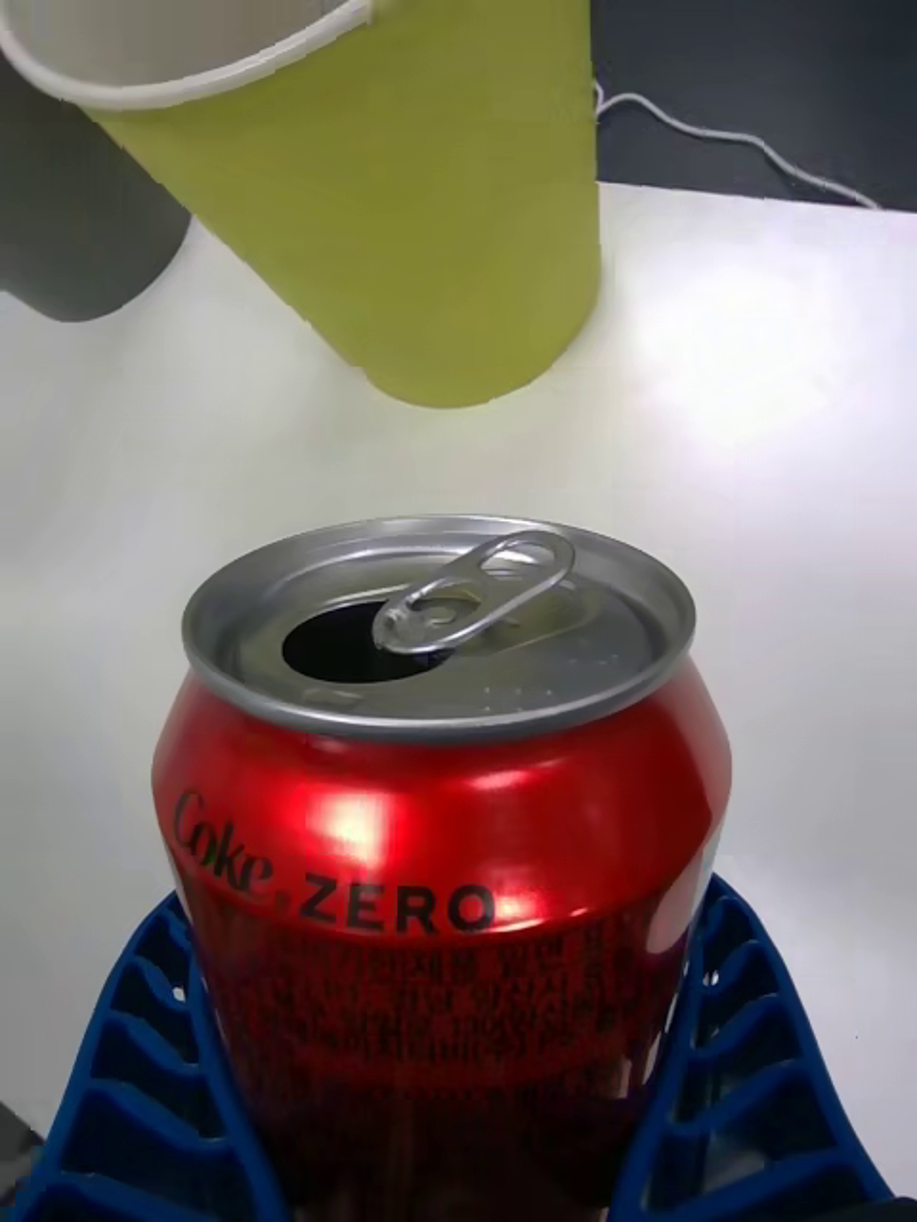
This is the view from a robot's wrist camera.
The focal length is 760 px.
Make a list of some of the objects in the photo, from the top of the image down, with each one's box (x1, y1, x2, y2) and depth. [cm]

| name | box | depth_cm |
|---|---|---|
| yellow paper cup | [0, 0, 600, 407] | 25.2 |
| dark gray cup | [0, 53, 189, 321] | 46.8 |

